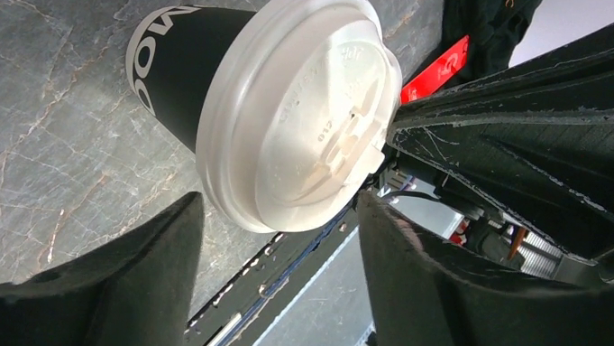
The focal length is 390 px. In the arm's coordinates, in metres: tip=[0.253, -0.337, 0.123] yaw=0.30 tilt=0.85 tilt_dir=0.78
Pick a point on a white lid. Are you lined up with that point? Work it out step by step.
White lid: pixel (302, 97)
Going straight down, the gripper lands at: (278, 197)
Offset right in the image ≈ -0.008 m, ignoring height (the point only appears right of the landing spot because of the viewpoint)
Offset up in the image ≈ 0.049 m
Image right, in the arm's axes = (cos(yaw), sin(yaw)) = (cos(0.30), sin(0.30)) = (0.955, 0.296)
Image up, in the arm's axes = (-sin(yaw), cos(yaw)) = (-0.296, 0.955)
Move = offset right · image right + offset up · image up = -0.008 · (0.955, 0.296) + 0.049 · (-0.296, 0.955) = (-0.022, 0.044) m
Target = tip + move = (0.253, -0.337) + (-0.022, 0.044) = (0.231, -0.293) m
Length of the move = √((-0.022)² + 0.044²) = 0.049 m
Lined up (within 0.02 m)? 0.049 ≥ 0.02, so no
